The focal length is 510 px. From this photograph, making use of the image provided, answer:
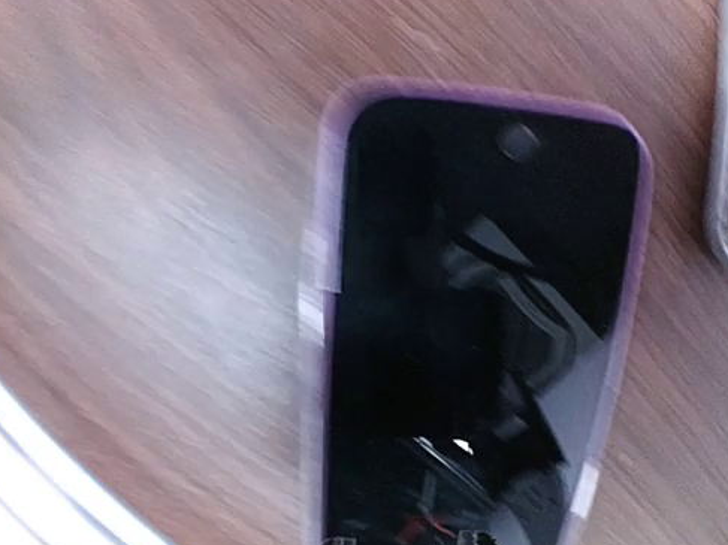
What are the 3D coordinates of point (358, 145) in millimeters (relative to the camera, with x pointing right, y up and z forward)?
(-1, 28, 109)

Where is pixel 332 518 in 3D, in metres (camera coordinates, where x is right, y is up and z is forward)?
(-0.009, -0.067, 0.126)

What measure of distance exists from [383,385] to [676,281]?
0.09 m

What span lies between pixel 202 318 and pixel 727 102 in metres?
0.15

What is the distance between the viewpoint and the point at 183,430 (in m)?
0.13

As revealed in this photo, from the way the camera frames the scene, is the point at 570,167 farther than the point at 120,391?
No

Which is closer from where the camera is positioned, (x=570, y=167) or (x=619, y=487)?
(x=570, y=167)

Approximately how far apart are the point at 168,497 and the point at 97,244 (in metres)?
0.08

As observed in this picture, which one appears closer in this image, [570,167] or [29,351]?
[570,167]

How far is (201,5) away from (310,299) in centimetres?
8.4

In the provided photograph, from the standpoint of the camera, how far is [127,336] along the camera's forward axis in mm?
129

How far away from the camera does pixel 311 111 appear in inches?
4.74

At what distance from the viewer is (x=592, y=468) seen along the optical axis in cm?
13.0

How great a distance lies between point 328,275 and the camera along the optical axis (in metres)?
0.12

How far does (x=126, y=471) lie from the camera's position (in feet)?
0.44

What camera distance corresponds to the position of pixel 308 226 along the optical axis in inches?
4.89

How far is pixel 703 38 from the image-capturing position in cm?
11.3

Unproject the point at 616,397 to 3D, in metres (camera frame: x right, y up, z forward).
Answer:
(0.071, -0.035, 0.127)

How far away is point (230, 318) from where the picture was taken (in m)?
0.13

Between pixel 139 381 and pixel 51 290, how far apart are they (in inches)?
1.49

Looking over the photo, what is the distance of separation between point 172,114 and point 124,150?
0.054 ft
